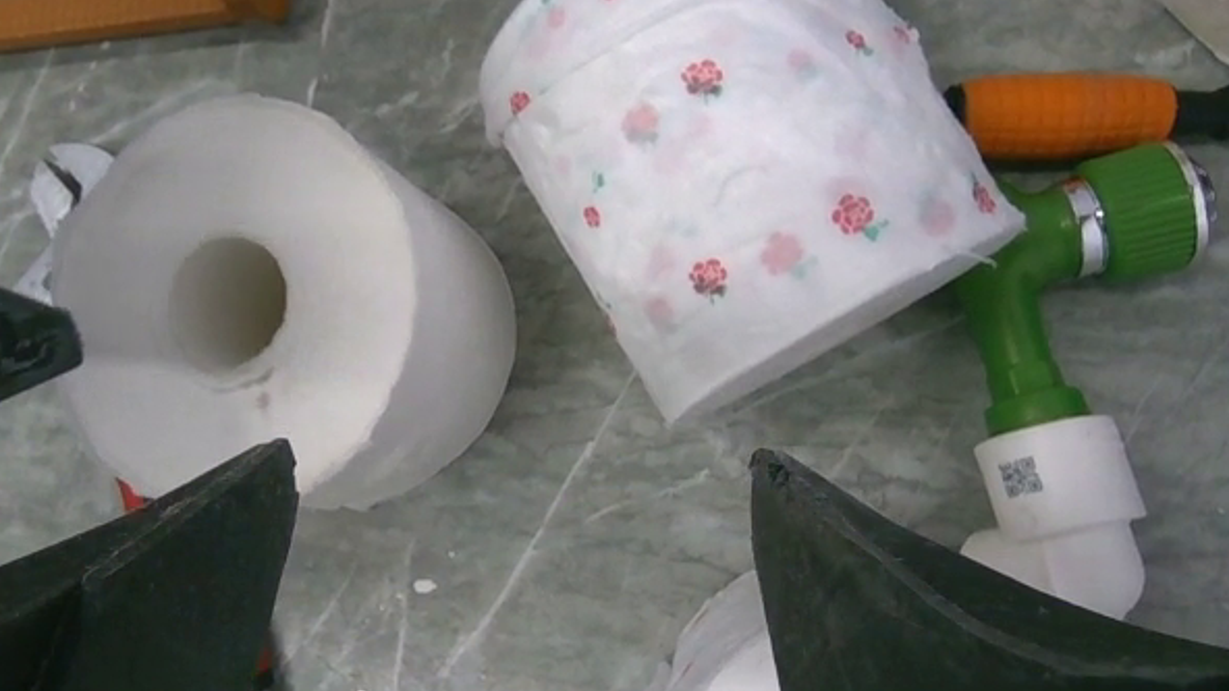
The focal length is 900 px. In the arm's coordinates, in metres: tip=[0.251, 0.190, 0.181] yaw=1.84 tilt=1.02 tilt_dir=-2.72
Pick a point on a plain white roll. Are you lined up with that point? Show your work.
Plain white roll: pixel (279, 289)
Going straight down, the gripper lands at: (659, 467)
Gap right in the picture: about -0.094 m
Gap up in the picture: about 0.050 m
Picture right, in the arm's axes = (cos(yaw), sin(yaw)) = (cos(1.84), sin(1.84)) = (-0.266, 0.964)
Picture up, in the arm's axes = (-sin(yaw), cos(yaw)) = (-0.964, -0.266)
Move = gap right * picture right + gap up * picture up = -0.094 * (-0.266, 0.964) + 0.050 * (-0.964, -0.266) = (-0.023, -0.104) m
Target = tip + move = (0.251, 0.190) + (-0.023, -0.104) = (0.228, 0.086) m
Length of the move = sqrt((-0.023)^2 + (-0.104)^2) = 0.107 m
Lined up (within 0.02 m)? 0.107 >= 0.02, so no
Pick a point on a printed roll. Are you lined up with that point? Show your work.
Printed roll: pixel (719, 119)
Going straight down, the gripper lands at: (659, 467)
Gap right in the picture: about 0.030 m
Gap up in the picture: about 0.082 m
Picture right, in the arm's axes = (cos(yaw), sin(yaw)) = (cos(1.84), sin(1.84)) = (-0.266, 0.964)
Picture up, in the arm's axes = (-sin(yaw), cos(yaw)) = (-0.964, -0.266)
Move = gap right * picture right + gap up * picture up = 0.030 * (-0.266, 0.964) + 0.082 * (-0.964, -0.266) = (-0.087, 0.007) m
Target = tip + move = (0.251, 0.190) + (-0.087, 0.007) = (0.164, 0.197) m
Length of the move = sqrt((-0.087)^2 + 0.007^2) = 0.087 m
Lined up (within 0.02 m)? 0.087 >= 0.02, so no
